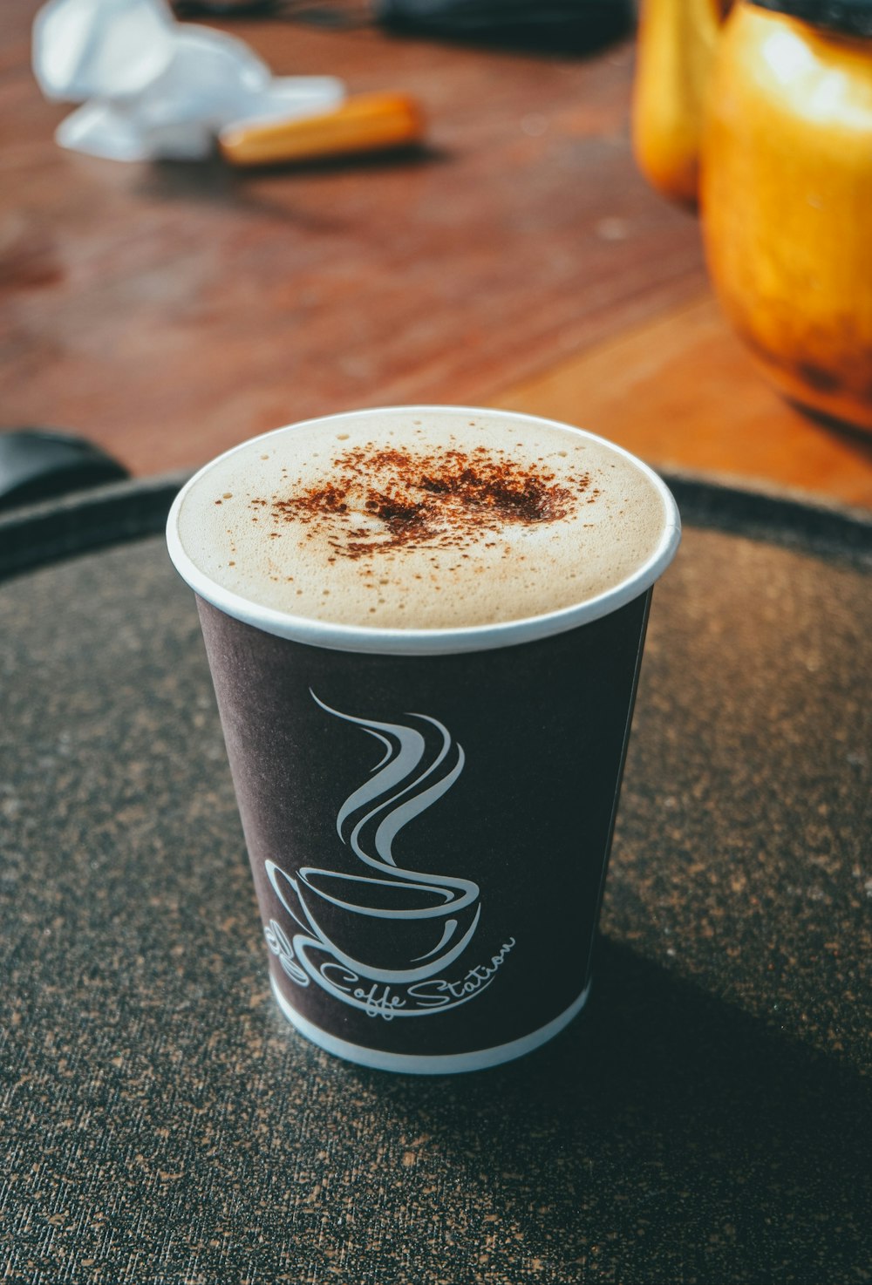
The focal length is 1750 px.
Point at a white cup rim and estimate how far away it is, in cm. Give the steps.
Pixel: (428, 636)
Opposite edges: (181, 574), (671, 555)
Size in the image = sqrt((671 - 181)^2 + (574 - 555)^2) = 490 px
Actual size: about 7.3 cm
Depth = focal length * actual size / size in the image = 1750 * 7.3 / 490 = 26.1 cm
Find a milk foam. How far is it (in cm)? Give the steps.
Pixel: (436, 527)
Opposite edges: (178, 523), (664, 515)
Size in the image = sqrt((664 - 178)^2 + (523 - 515)^2) = 486 px
Actual size: about 7.9 cm
Depth = focal length * actual size / size in the image = 1750 * 7.9 / 486 = 28.4 cm
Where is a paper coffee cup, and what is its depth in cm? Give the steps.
Pixel: (425, 788)
Opposite edges: (404, 407), (446, 1070)
Size in the image = sqrt((446 - 404)^2 + (1070 - 407)^2) = 664 px
Actual size: about 10.8 cm
Depth = focal length * actual size / size in the image = 1750 * 10.8 / 664 = 28.5 cm
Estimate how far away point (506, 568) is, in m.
0.27
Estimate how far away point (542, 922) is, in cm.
29.9
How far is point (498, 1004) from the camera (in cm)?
30.5
